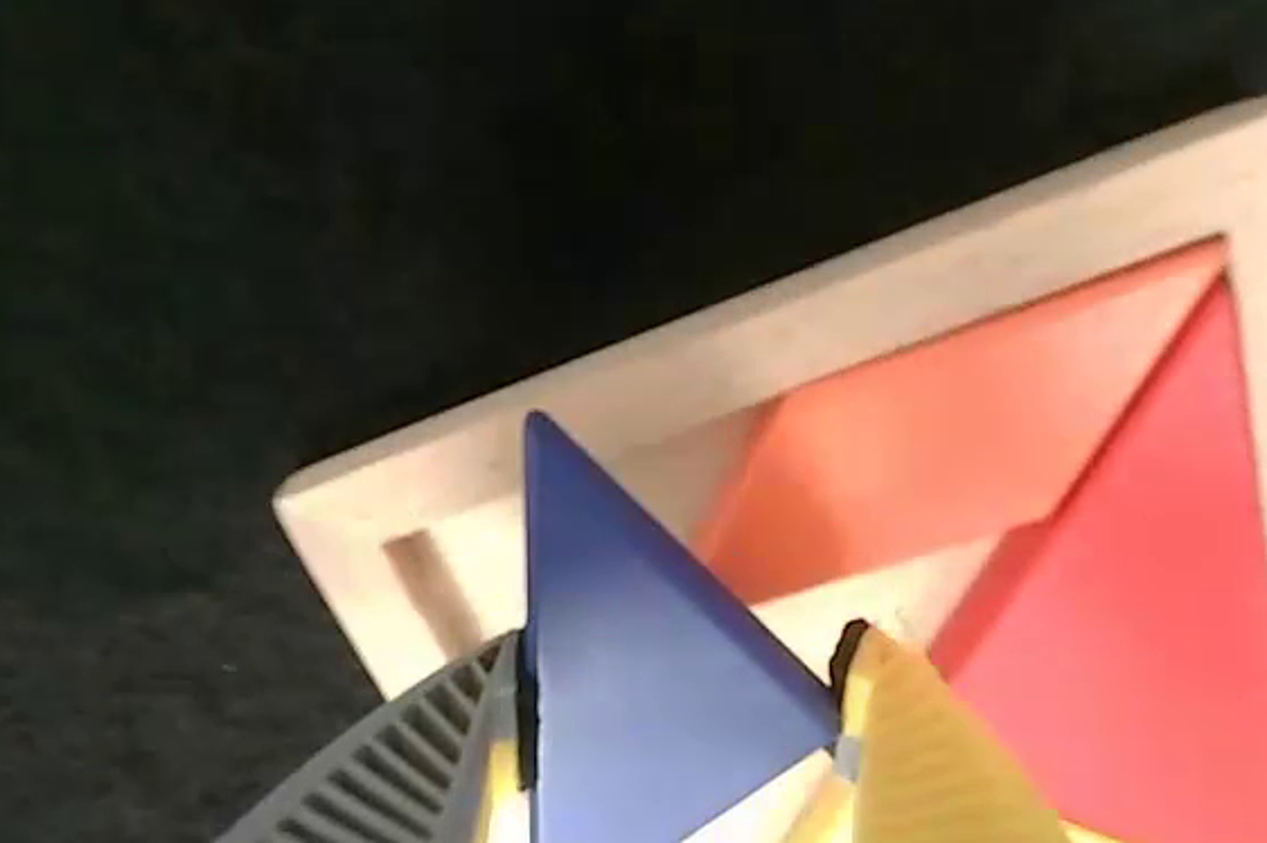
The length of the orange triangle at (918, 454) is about 5.4 cm.
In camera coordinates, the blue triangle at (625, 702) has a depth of 10.9 cm.
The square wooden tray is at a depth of 11.2 cm.
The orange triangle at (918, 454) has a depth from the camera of 12.0 cm.
